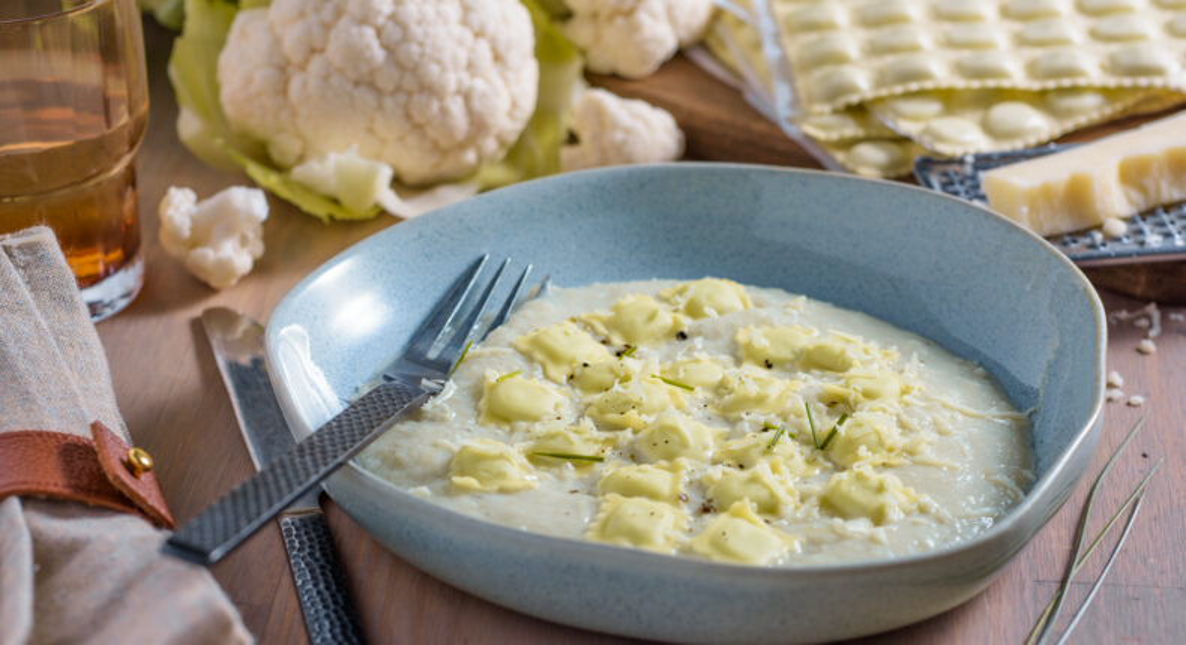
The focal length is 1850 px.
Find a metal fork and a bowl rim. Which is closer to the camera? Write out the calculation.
Metal fork: pixel (353, 420), depth: about 49.5 cm
Bowl rim: pixel (752, 570), depth: about 43.6 cm
Comparison: 43.6 < 49.5
Answer: bowl rim
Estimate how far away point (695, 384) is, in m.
0.540
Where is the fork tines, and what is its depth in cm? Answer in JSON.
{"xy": [464, 315], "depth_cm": 59.5}
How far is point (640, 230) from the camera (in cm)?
63.8
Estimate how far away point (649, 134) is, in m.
0.724
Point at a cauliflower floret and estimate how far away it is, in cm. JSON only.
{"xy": [620, 132], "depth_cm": 71.5}
